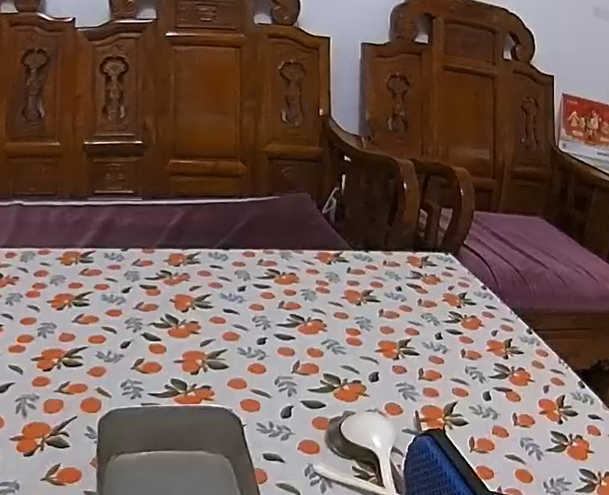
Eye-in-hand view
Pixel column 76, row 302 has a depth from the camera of 2.4 ft.
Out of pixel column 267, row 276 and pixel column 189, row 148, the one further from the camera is pixel column 189, row 148.
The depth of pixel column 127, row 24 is 4.7 ft.
